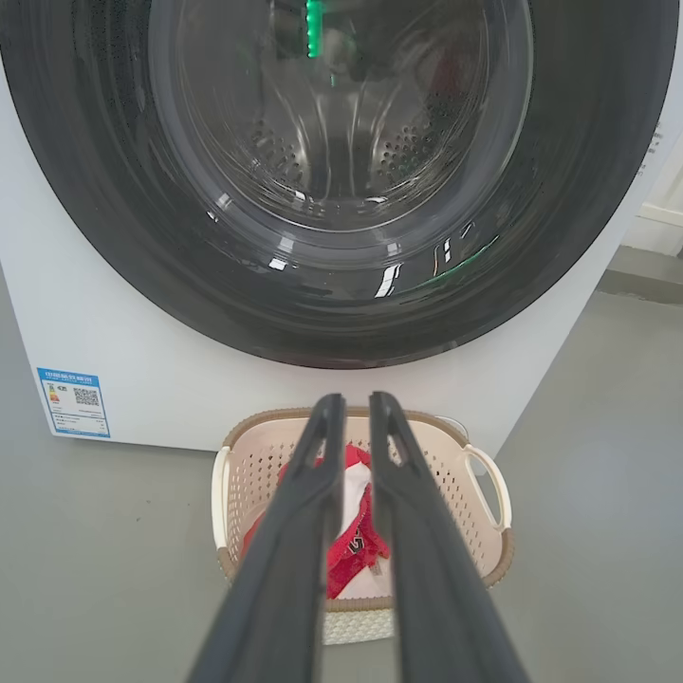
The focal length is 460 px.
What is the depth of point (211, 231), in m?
0.428
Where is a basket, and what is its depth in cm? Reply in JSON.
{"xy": [257, 449], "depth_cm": 52.3}
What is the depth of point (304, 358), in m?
0.492
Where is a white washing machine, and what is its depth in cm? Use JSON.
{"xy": [316, 186], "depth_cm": 46.0}
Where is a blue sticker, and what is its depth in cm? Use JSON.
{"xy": [72, 387], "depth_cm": 53.9}
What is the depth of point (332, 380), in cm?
55.6
